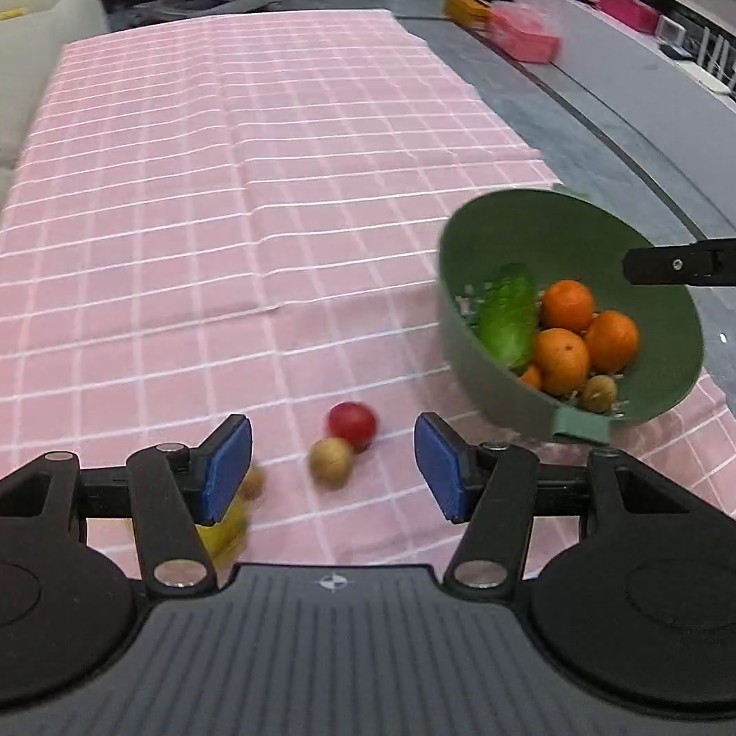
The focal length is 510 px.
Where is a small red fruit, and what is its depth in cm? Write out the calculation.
Pixel: (350, 422)
Opposite edges: (330, 409), (374, 436)
Size in the image = √((374 - 330)² + (436 - 409)²) = 52 px
Actual size ≈ 3.1 cm
Depth = focal length · actual size / size in the image = 510 · 3.1 / 52 = 30.4 cm
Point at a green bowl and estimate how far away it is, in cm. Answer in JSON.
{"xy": [559, 234], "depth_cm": 37.6}
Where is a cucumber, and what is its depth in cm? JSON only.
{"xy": [506, 323], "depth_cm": 27.2}
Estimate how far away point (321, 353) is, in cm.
35.1
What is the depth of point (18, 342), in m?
0.339
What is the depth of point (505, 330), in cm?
26.9
